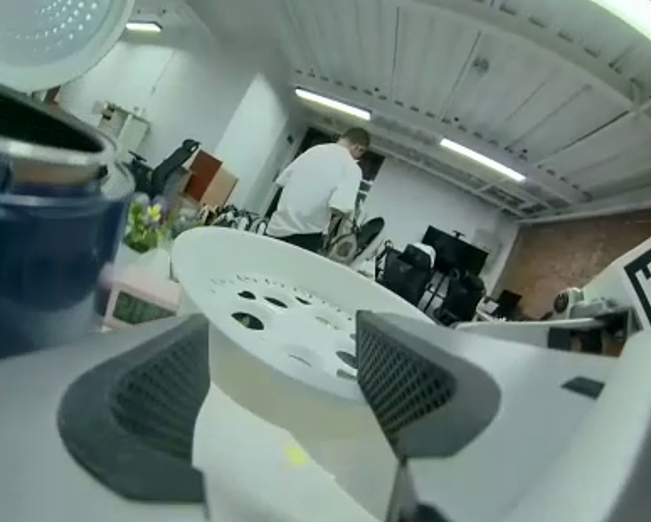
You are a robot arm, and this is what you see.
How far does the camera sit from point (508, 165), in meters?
About 2.98 meters from the camera.

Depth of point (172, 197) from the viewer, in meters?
Point (172, 197) sits about 2.52 meters away.

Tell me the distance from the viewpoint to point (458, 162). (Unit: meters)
It's 3.84 meters away.

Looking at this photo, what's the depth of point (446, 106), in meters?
Somewhere near 2.69 meters.

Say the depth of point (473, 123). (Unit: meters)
Estimated at 2.78 meters.

